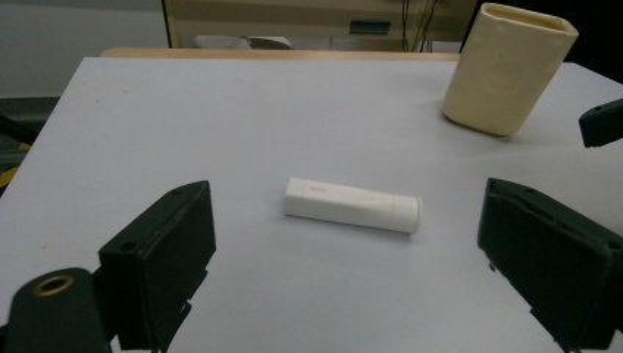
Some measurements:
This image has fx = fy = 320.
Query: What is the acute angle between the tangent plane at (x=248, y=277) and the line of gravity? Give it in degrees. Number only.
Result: 90
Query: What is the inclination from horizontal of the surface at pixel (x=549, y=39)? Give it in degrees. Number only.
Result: 88
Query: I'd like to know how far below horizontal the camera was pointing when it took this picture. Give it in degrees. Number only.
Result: 40
